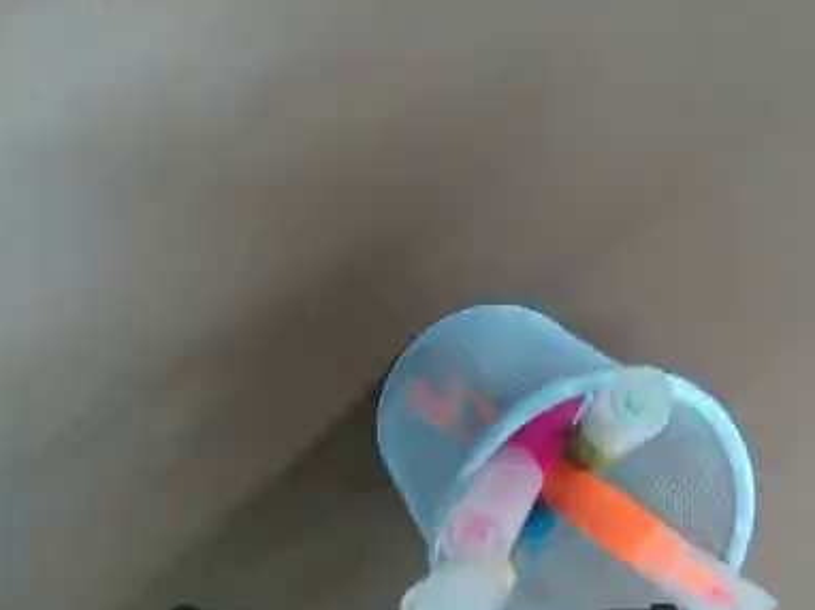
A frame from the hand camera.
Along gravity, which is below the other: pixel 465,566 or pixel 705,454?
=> pixel 705,454
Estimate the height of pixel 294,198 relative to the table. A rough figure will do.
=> about 0 mm
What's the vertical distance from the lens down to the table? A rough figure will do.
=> about 269 mm
